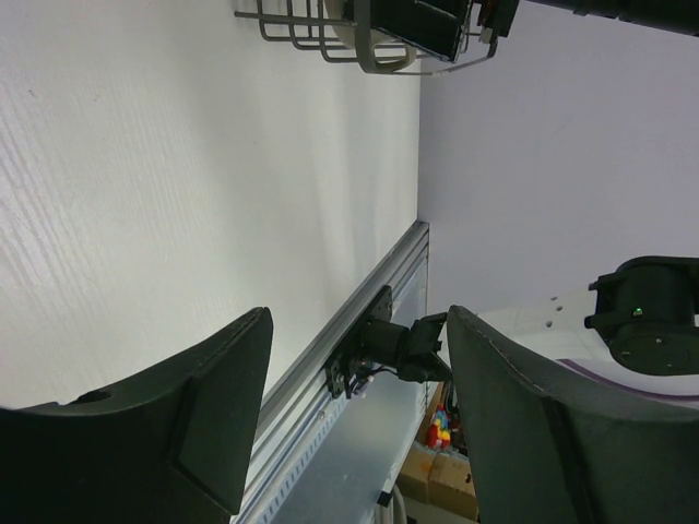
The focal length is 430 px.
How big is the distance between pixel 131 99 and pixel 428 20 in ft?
0.577

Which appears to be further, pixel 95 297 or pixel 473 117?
pixel 473 117

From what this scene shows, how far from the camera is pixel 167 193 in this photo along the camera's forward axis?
279 mm

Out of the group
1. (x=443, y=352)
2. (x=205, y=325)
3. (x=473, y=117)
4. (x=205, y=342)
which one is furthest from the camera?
(x=473, y=117)

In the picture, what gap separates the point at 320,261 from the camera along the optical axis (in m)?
0.491

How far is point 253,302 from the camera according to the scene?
1.283 ft

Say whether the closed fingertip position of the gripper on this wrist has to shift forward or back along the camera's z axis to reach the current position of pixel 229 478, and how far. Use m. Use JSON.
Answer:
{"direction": "back", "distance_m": 0.046}

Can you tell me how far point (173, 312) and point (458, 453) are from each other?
4044mm

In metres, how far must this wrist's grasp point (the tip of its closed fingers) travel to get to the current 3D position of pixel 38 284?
0.179

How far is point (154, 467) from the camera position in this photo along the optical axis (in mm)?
67

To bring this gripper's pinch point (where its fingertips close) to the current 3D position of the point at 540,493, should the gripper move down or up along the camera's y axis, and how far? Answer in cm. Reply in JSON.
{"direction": "down", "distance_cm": 2.0}

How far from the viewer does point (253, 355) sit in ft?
0.408

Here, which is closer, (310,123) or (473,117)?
(310,123)

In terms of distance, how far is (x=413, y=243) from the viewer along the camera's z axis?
2.575ft

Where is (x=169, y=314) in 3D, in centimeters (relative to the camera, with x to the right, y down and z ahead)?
(-13.2, 3.7, 30.2)

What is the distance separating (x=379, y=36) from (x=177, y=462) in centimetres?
26.3

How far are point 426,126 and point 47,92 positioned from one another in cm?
63.6

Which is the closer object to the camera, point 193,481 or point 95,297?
point 193,481

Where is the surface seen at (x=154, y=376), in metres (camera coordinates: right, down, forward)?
(-0.041, 0.023, 0.086)

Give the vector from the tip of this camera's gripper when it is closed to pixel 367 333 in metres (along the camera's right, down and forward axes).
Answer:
(0.017, 0.083, 0.466)

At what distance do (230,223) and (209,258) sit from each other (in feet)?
0.112

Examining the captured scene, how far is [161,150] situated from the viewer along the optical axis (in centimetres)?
26.8

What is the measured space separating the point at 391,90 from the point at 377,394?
1.682ft

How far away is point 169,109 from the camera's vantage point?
0.268 m

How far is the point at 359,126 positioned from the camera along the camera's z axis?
0.507 m

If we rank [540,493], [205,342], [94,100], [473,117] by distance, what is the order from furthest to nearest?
1. [473,117]
2. [94,100]
3. [205,342]
4. [540,493]

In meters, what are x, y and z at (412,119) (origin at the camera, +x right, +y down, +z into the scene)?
(0.089, -0.223, 0.663)
